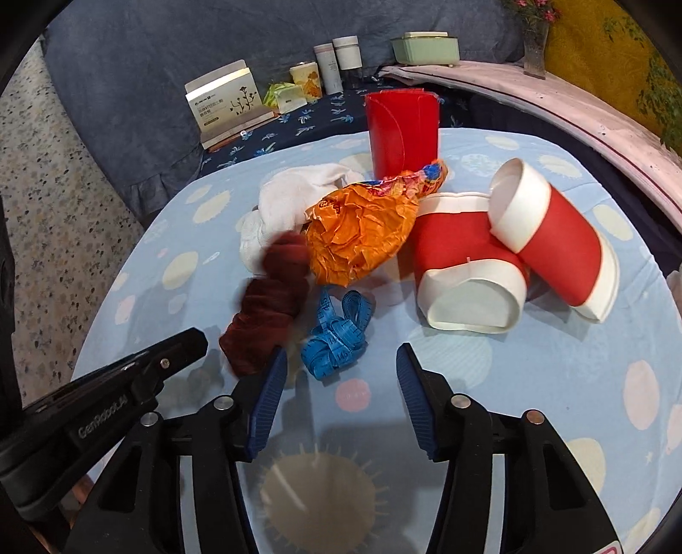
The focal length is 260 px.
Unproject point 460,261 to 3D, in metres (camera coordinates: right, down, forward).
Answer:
(0.056, -0.012, 0.118)

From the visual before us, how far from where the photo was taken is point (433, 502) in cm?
8.7

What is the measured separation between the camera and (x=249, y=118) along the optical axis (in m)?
0.567

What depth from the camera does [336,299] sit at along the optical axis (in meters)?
0.166

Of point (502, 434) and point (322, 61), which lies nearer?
point (502, 434)

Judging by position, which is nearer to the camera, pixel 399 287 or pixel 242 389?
pixel 242 389

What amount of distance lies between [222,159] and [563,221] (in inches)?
23.82

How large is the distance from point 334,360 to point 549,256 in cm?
12.1

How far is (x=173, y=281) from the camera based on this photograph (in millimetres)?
228

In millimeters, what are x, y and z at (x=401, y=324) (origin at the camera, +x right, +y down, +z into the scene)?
(34, 22, 149)

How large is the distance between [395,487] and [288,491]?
5.4 cm

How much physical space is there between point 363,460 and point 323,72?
930mm

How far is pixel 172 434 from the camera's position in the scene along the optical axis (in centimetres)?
6.1

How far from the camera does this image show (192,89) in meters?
0.524

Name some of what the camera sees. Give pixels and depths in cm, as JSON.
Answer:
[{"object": "crumpled orange wrapper", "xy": [362, 230], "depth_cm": 12.0}, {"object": "blue measuring tape", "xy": [338, 328], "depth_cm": 13.5}, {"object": "upright red carton", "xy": [403, 129], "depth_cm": 16.9}, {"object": "scrunchie", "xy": [267, 310], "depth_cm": 13.8}]

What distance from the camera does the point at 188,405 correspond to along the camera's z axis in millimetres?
142

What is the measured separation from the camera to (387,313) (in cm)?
15.5
